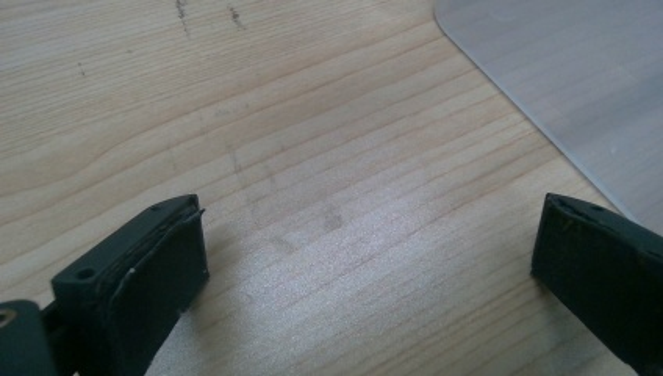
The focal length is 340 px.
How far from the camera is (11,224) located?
105 mm

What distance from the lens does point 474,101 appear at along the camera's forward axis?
0.412 ft

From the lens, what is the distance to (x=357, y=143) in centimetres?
11.8

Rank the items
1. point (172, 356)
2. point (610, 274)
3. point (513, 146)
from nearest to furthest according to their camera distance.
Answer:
point (610, 274) < point (172, 356) < point (513, 146)

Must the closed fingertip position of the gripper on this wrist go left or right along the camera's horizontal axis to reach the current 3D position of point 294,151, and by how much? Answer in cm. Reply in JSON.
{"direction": "left", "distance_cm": 2.2}

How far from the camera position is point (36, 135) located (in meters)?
0.12

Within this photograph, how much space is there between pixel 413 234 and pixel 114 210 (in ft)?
0.31

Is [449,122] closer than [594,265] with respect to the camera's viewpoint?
No

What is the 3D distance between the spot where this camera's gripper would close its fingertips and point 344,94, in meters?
0.04

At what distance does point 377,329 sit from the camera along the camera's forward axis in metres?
0.09

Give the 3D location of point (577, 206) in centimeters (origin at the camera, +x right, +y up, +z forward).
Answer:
(5.4, -0.4, 7.4)

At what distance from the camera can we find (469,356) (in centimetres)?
9.0

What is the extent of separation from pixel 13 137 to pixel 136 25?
0.208 feet

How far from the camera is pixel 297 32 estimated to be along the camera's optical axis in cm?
14.1

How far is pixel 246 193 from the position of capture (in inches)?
4.32

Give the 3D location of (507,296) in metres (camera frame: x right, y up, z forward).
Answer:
(0.050, -0.031, 0.096)

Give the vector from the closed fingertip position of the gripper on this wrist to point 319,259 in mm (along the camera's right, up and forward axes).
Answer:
(-13, -14, -13)

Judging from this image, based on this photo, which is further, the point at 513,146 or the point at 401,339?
the point at 513,146

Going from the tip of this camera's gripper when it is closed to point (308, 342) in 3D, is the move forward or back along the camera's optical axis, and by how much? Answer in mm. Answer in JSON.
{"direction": "back", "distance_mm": 22}

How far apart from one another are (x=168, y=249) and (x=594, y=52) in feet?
0.55

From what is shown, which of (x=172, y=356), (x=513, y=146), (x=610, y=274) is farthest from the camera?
(x=513, y=146)

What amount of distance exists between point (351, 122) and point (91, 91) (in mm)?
99

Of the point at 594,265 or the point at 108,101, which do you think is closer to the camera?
the point at 594,265

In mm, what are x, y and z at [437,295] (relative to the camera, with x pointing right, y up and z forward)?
(30, -30, 97)

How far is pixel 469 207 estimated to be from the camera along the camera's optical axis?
10.8 centimetres

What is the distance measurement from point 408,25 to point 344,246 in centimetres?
9.9

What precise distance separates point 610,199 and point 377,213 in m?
0.07
